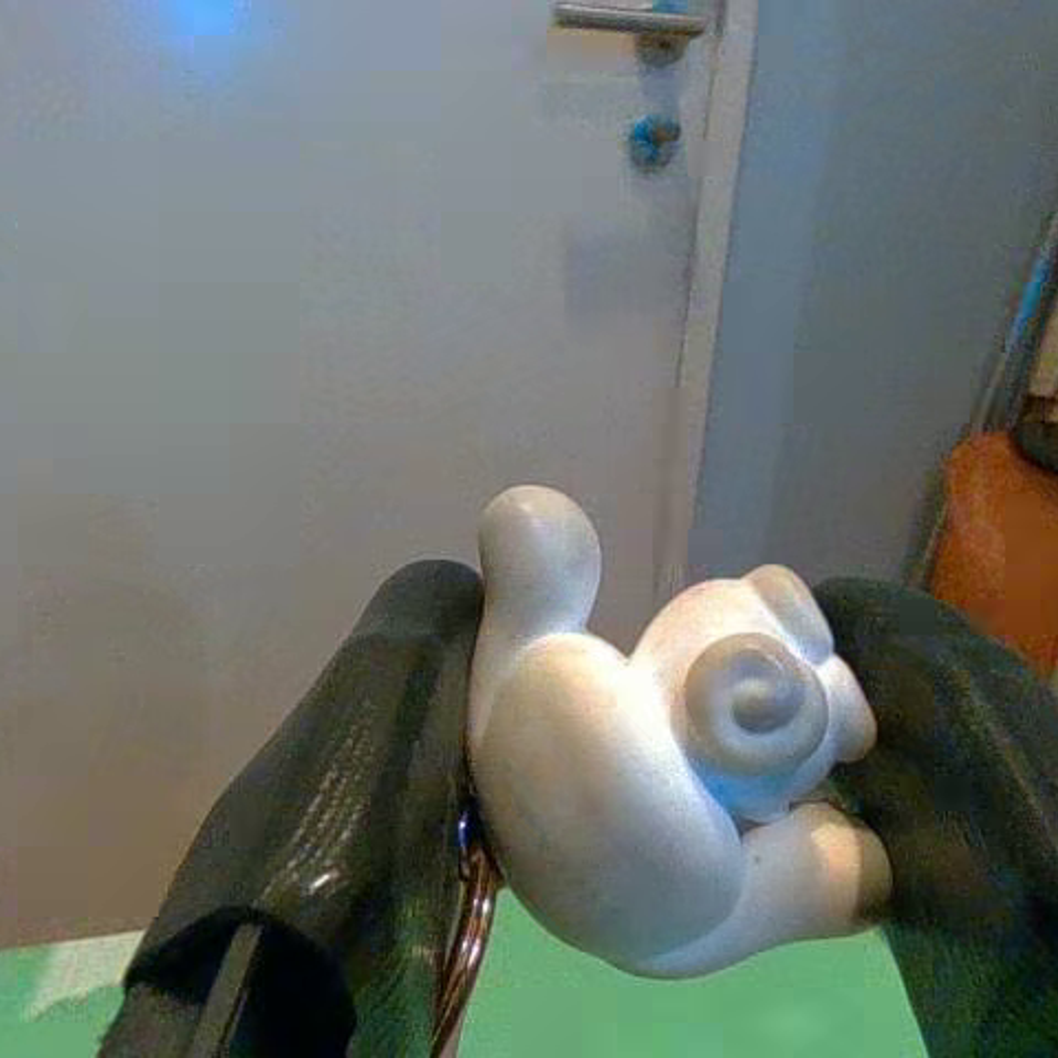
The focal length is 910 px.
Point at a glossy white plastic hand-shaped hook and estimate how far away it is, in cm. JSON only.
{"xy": [649, 785], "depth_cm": 7.1}
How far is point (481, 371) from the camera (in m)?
0.786
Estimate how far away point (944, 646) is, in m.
0.078
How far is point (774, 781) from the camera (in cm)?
7.5
